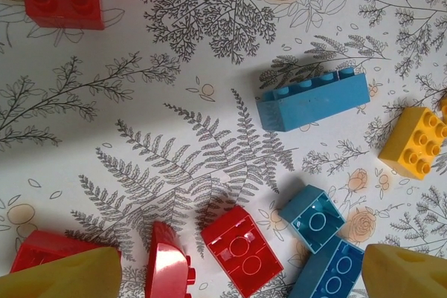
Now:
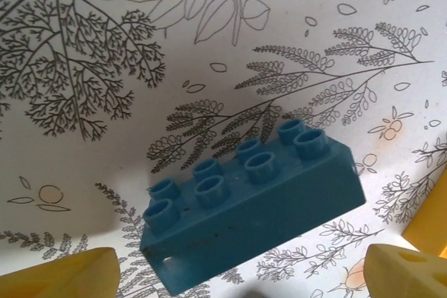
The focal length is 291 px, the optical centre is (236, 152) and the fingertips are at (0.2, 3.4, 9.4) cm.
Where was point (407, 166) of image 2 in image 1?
[380, 113]
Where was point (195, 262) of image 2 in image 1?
[301, 111]
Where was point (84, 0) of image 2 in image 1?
out of view
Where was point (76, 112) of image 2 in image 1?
[232, 48]
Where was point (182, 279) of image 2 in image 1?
[294, 118]
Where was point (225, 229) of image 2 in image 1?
[313, 98]
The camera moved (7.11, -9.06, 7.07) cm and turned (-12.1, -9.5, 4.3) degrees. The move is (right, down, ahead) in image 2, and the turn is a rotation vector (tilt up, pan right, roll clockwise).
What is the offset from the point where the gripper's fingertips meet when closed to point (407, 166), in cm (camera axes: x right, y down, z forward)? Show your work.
Match in image 1: (380, 113)
Lens distortion: small
Corrected for the turn = (380, 113) rotated by (12.1, 9.5, -4.3) degrees = (451, 25)
Shift in y = 25 − 166 = -141 px
Pixels from centre = 25 − 152 = -127 px
Depth = (focal length × move down − pixels from centre × move ahead) / shift = (291 × (-9.06) − (-127) × 7.07) / (-141) = (-2636.46 − (-897.89)) / (-141) = -1738.57 / (-141) = 12.3 cm
Right of the camera = (x − centre x) × depth / focal length = (407 − 236) × 12.3 / 291 = 7.2 cm
Down from the camera = (y − centre y) × depth / focal length = (166 − 152) × 12.3 / 291 = 0.6 cm
From the fingertips = (right, down, depth) − fingertips = (7.2, 0.6, 12.3) − (0.2, 3.4, 9.4) = (7.0, -2.8, 2.9) cm
Would closing now pinch that exact spot? no
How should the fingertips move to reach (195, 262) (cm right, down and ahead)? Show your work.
Match in image 1: (301, 111)
Lens distortion: small
Corrected for the turn = (301, 111) rotated by (12.1, 9.5, -4.3) degrees = (354, 34)
Shift in y = 34 − 262 = -228 px
Pixels from centre = 34 − 152 = -118 px
Depth = (focal length × move down − pixels from centre × move ahead) / shift = (291 × (-9.06) − (-118) × 7.07) / (-228) = (-2636.46 − (-834.26)) / (-228) = -1802.2 / (-228) = 7.9 cm
Right of the camera = (x − centre x) × depth / focal length = (195 − 236) × 7.9 / 291 = -1.1 cm
Down from the camera = (y − centre y) × depth / focal length = (262 − 152) × 7.9 / 291 = 3.0 cm
From the fingertips = (right, down, depth) − fingertips = (-1.1, 3.0, 7.9) − (0.2, 3.4, 9.4) = (-1.3, -0.4, -1.5) cm
Would closing now pinch that exact spot? maybe
